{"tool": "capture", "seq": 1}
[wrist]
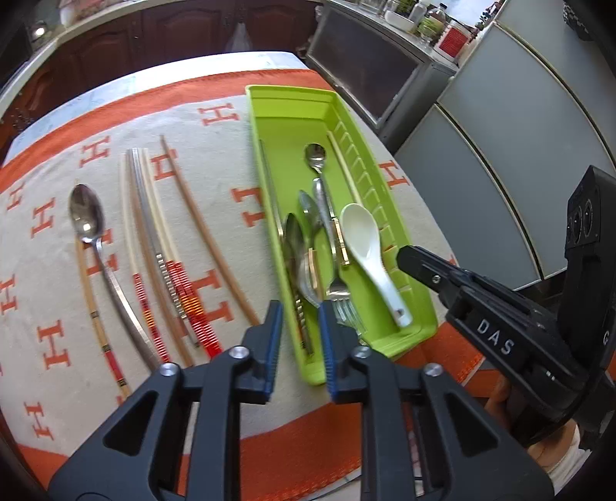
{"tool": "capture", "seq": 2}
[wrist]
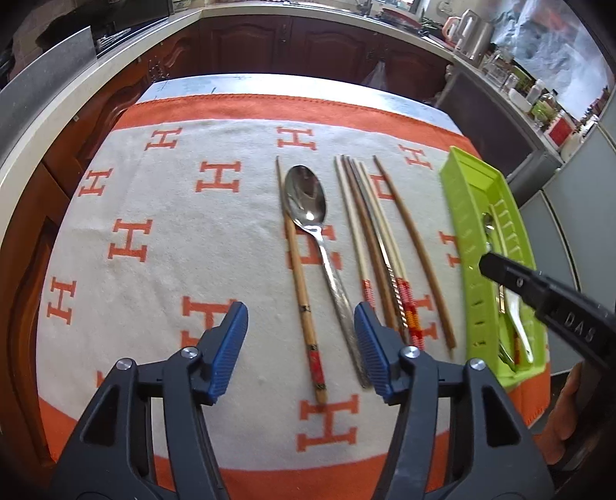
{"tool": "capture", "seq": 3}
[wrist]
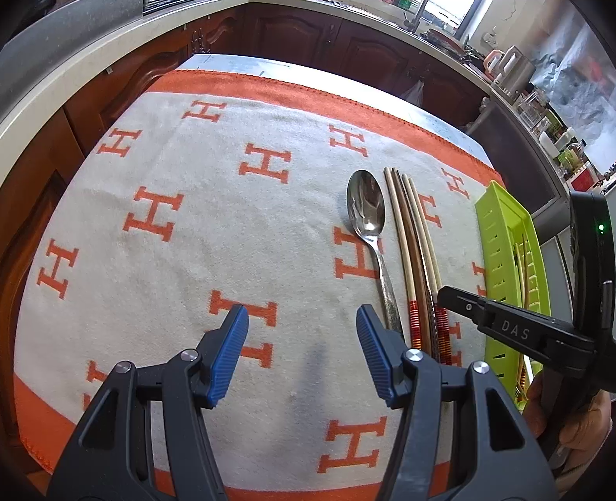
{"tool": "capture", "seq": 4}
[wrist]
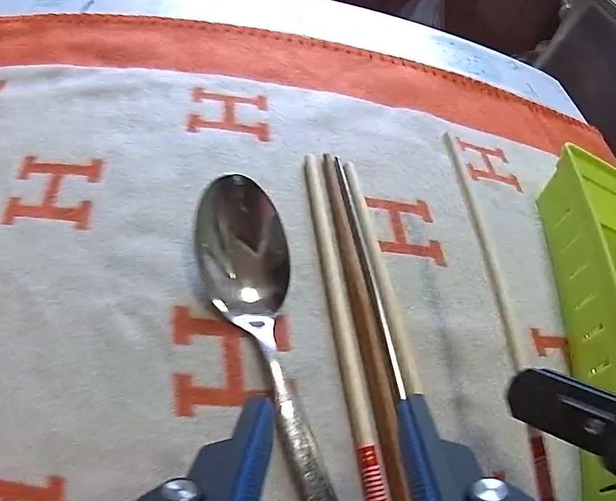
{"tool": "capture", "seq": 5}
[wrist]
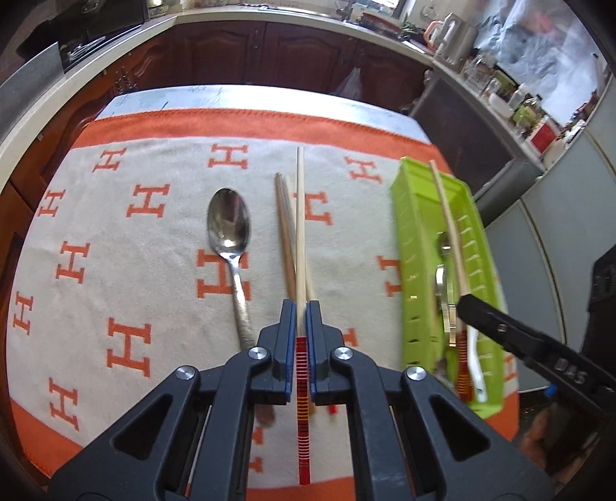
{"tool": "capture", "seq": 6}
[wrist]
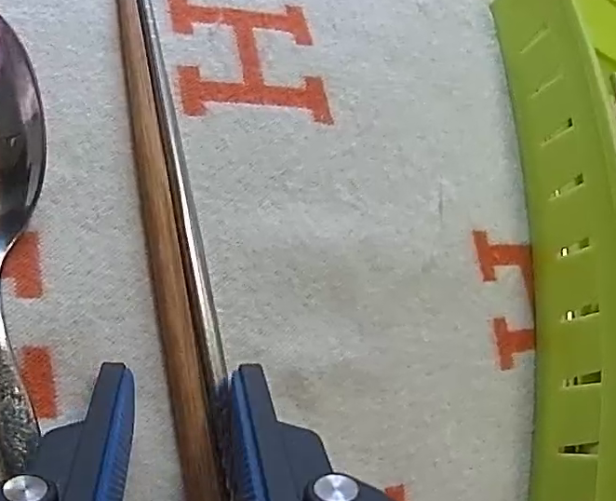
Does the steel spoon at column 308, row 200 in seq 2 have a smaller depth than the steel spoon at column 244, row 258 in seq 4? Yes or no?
No.

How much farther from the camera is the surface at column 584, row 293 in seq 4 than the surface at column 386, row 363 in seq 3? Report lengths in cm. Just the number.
12.9

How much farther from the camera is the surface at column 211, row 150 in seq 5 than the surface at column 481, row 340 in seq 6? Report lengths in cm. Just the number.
9.1

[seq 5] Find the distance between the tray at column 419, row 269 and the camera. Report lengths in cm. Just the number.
19.5

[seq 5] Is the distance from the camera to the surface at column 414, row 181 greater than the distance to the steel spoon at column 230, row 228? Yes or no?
Yes.

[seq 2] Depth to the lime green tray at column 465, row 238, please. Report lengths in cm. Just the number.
22.1

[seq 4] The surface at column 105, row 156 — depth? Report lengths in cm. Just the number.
20.7

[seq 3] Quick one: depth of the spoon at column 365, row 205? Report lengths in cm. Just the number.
19.6

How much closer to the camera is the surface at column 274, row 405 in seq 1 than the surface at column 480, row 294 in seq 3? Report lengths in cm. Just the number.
6.2

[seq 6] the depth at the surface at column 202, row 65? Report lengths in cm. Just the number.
15.6

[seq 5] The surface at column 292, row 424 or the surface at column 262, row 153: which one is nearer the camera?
surface at column 292, row 424

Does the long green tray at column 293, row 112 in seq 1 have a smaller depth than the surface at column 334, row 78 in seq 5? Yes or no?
Yes.

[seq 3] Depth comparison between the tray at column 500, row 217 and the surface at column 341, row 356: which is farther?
tray at column 500, row 217

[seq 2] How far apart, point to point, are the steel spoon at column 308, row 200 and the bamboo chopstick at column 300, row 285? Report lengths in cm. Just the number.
7.5

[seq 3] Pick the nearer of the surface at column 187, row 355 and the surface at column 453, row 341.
surface at column 187, row 355

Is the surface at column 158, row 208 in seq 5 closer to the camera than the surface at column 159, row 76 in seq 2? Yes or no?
Yes.

